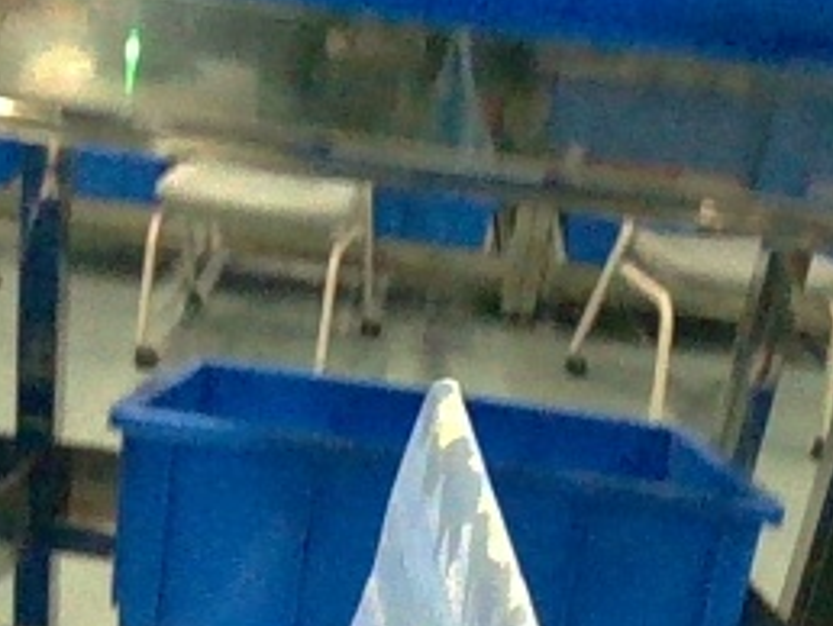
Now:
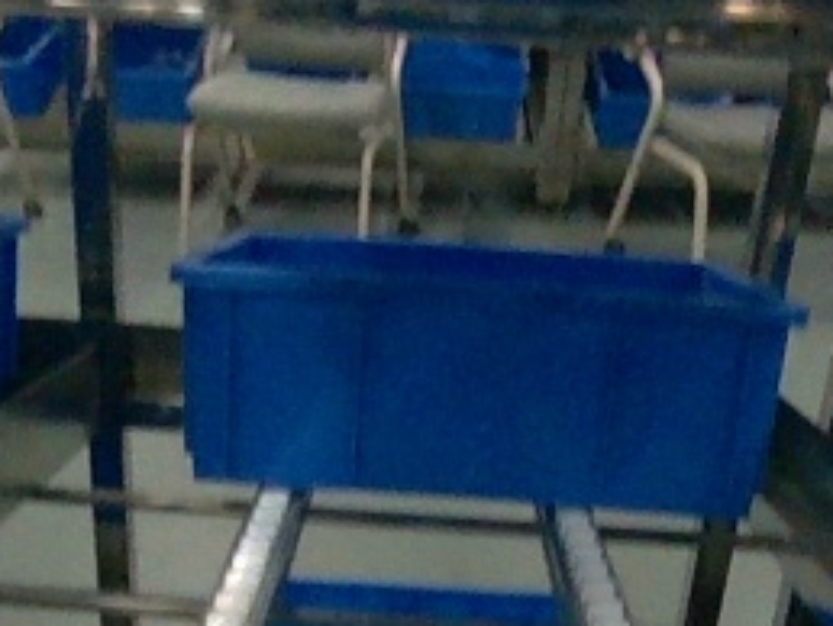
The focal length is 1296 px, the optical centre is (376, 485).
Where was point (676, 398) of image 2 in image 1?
[639, 589]
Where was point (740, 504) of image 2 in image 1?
out of view
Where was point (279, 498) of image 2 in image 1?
out of view
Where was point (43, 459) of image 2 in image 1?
out of view
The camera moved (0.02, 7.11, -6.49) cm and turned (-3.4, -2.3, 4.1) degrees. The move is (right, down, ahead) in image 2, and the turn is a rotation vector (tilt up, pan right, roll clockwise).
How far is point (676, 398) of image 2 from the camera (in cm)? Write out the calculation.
Same point in image 1: (639, 589)
Lens distortion: small
With the camera's turn undone = (639, 589) rotated by (3.4, 2.3, -4.1) degrees = (697, 491)
Disparity in y = 491 - 398 = 93 px
Pixels from centre = 491 - 485 = 6 px
Depth = (focal length · move down - pixels from centre · move ahead) / disparity = (1296 · 7.11 - 6 · (-6.49)) / 93 = (9214.56 - (-38.94)) / 93 = 9253.5 / 93 = 99.5 cm
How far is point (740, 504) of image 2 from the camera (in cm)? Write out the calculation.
Same point in image 1: out of view, so can't triangulate
Estimated depth ≈ 100.4 cm
